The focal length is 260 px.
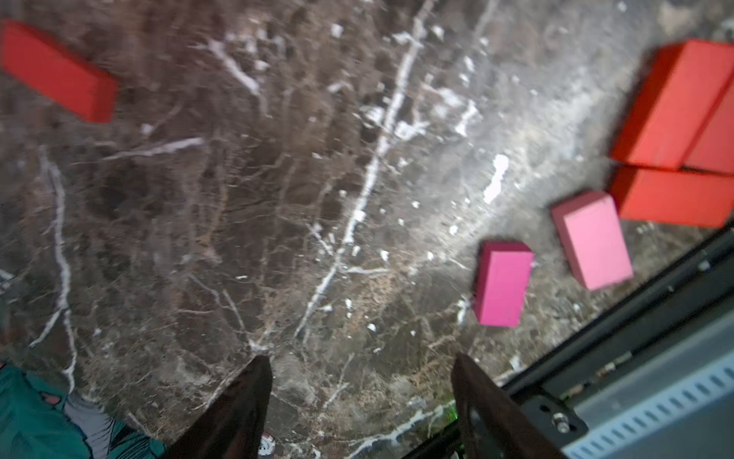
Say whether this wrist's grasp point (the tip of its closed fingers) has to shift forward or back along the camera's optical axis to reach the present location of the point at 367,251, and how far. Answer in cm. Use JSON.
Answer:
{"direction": "forward", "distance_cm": 10.9}

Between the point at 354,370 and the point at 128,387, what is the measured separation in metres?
0.27

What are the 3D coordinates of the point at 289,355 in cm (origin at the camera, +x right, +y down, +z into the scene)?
(-7.0, 12.1, 25.2)

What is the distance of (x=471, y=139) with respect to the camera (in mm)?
168

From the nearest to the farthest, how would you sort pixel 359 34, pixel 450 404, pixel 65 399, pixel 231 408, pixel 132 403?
pixel 231 408, pixel 359 34, pixel 450 404, pixel 132 403, pixel 65 399

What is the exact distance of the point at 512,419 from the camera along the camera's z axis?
2.52 inches

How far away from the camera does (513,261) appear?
0.588 ft

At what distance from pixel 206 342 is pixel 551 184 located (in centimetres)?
32.5

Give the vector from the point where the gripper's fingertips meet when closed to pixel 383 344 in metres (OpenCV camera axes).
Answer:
(0.021, 0.054, 0.140)

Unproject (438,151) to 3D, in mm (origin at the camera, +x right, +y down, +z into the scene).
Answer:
(52, -45, 173)

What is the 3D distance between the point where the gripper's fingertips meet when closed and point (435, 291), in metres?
0.13

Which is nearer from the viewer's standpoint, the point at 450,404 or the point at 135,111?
the point at 135,111

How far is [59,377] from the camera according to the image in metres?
0.30

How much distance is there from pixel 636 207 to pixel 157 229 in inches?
13.65

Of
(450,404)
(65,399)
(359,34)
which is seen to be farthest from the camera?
(65,399)

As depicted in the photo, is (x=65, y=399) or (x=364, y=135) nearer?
(x=364, y=135)

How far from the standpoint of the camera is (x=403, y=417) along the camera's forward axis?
267 mm

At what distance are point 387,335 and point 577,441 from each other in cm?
20.4

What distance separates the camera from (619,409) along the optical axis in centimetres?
23.0

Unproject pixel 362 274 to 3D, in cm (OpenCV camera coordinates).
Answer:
(0.2, 4.0, 21.2)

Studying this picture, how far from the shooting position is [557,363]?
22.3 cm

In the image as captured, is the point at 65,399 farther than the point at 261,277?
Yes

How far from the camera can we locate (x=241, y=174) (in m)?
0.19

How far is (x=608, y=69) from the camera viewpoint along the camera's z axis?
0.15 metres

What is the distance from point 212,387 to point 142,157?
0.23 m

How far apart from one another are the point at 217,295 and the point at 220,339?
4.9 centimetres

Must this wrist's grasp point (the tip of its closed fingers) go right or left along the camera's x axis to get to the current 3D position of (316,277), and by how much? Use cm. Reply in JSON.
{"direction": "left", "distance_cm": 3.8}
